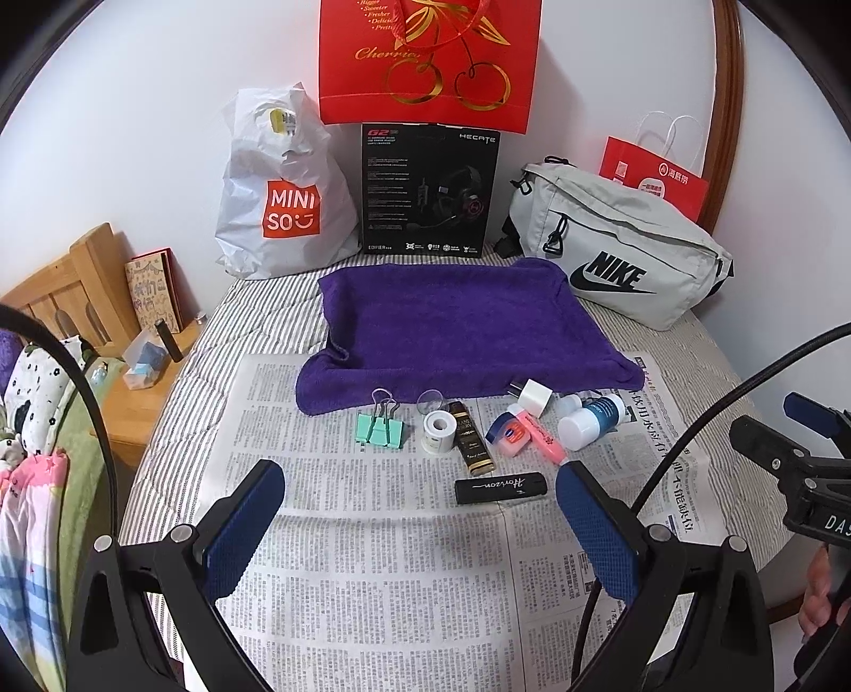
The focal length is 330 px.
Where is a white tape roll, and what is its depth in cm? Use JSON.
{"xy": [439, 426], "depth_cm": 28.8}
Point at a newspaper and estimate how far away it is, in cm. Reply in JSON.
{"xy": [373, 582], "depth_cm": 20.3}
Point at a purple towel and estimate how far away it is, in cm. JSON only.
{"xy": [459, 330], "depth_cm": 40.3}
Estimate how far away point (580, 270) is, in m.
0.448
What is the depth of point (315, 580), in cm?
20.0
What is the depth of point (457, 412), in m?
0.311
